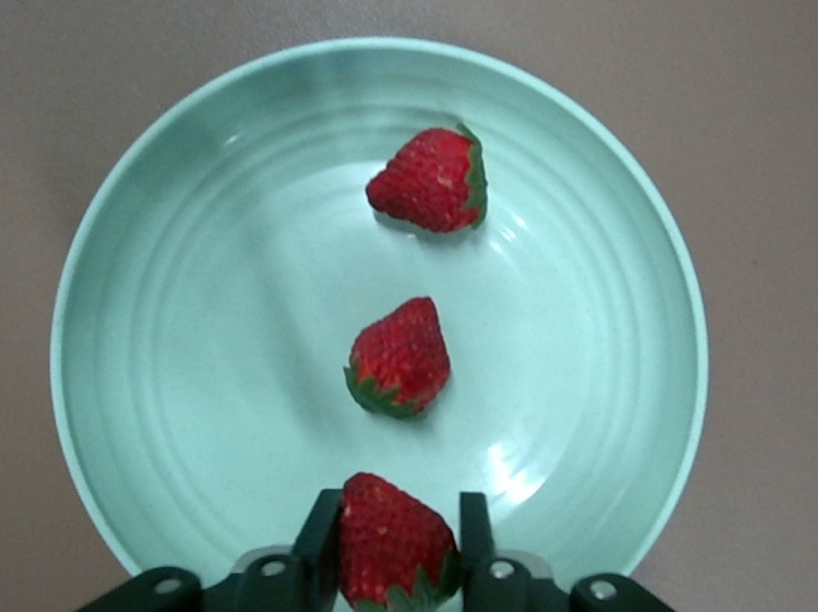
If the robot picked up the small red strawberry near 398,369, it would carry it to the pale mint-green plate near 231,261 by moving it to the left in the frame.
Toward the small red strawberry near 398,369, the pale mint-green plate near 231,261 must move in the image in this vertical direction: down.
